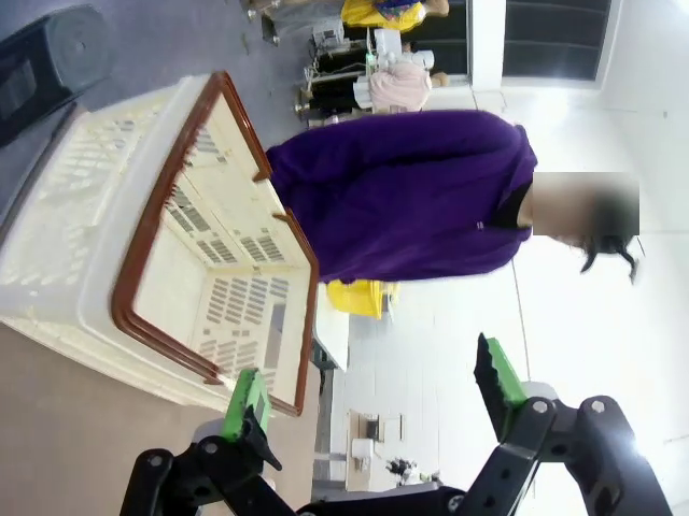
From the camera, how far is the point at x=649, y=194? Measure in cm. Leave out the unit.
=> 424.0
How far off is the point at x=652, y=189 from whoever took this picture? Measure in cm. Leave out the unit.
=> 425.6
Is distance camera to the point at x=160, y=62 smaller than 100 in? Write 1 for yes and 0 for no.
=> 1
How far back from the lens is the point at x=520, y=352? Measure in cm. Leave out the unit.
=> 433.4
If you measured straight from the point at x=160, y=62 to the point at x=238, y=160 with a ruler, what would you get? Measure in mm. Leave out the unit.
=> 1387
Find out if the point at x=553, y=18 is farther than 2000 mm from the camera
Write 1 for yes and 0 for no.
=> 1
